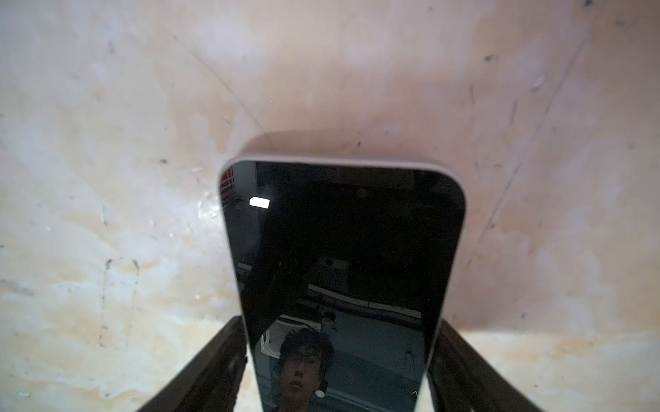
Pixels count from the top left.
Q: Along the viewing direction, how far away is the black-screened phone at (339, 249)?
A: 7.7 cm
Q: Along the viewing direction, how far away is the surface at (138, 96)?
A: 6.5 cm
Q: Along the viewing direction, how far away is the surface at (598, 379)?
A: 10.7 cm
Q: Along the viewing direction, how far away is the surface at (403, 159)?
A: 6.9 cm
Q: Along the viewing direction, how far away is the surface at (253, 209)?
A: 7.5 cm
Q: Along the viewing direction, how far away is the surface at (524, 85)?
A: 6.2 cm
